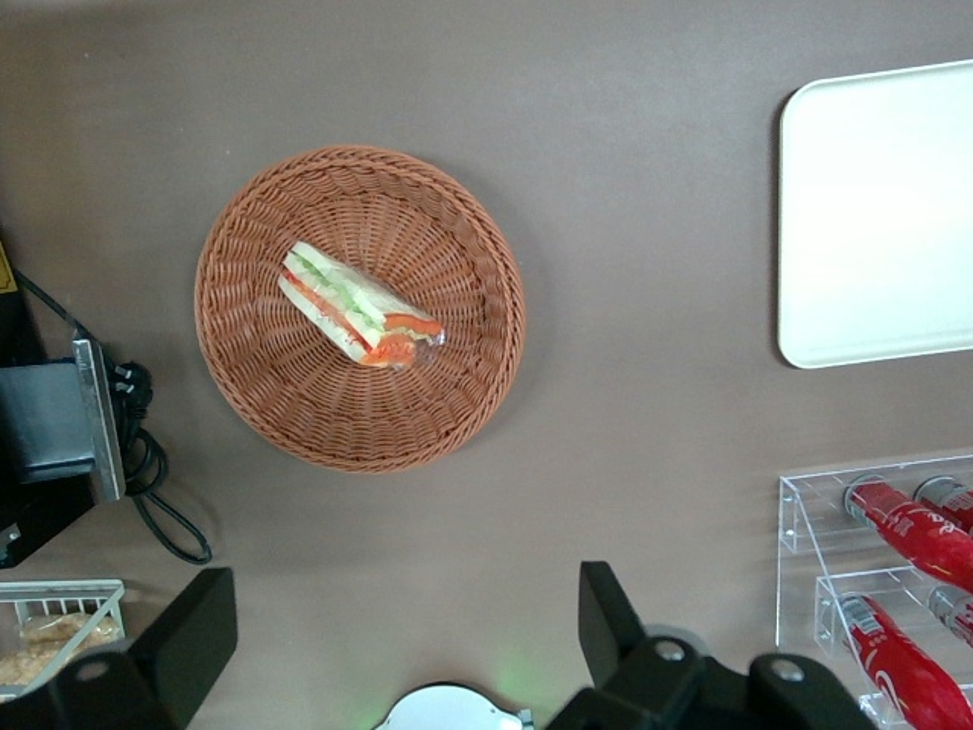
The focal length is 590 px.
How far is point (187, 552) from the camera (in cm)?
64.9
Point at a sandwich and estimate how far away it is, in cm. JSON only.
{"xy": [359, 306], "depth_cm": 47.2}
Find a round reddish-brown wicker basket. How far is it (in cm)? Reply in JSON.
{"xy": [455, 402], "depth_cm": 57.4}
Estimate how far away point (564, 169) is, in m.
0.542
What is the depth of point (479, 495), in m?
0.633
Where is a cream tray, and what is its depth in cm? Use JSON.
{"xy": [874, 212], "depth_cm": 55.2}
